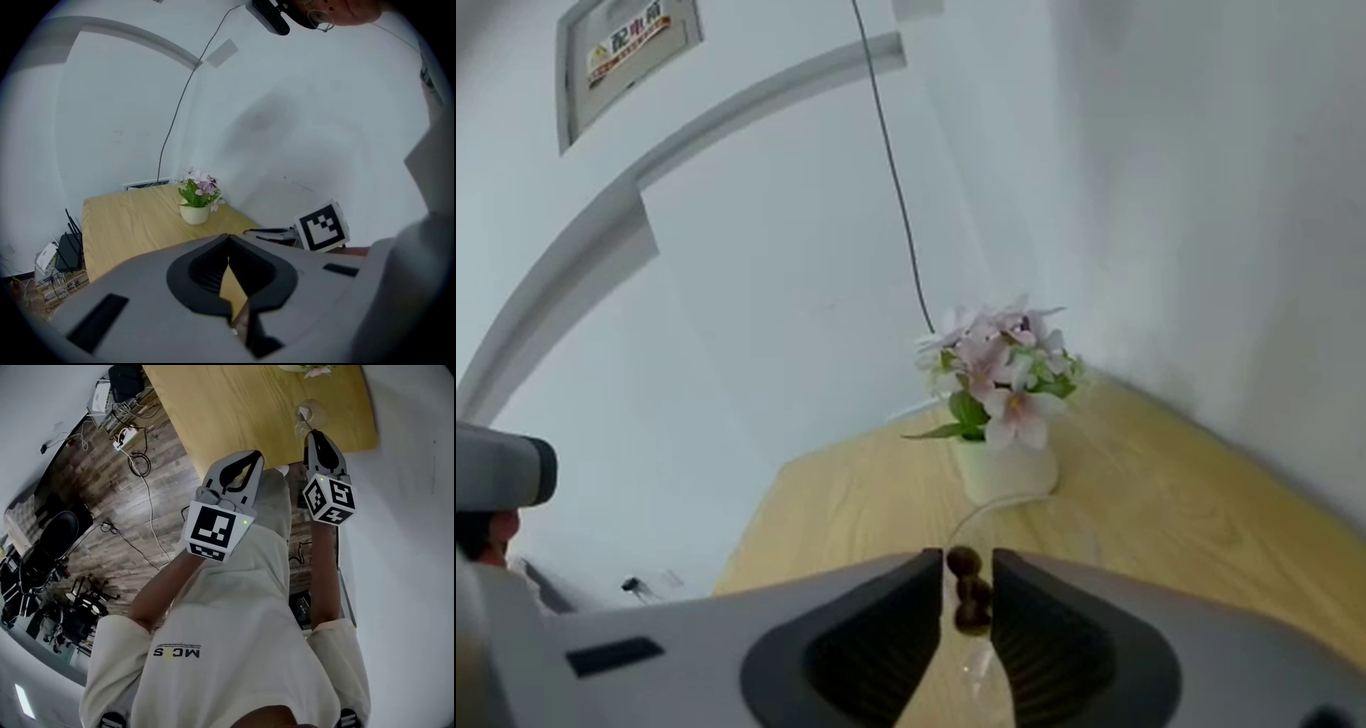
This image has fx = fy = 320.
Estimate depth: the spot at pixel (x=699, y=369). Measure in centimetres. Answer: 77.4 cm
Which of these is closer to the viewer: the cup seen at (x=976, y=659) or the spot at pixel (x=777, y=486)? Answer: The cup seen at (x=976, y=659)
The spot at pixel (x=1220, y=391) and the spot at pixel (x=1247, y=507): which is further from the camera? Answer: The spot at pixel (x=1220, y=391)
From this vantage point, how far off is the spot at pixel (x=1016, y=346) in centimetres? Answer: 27.4 cm
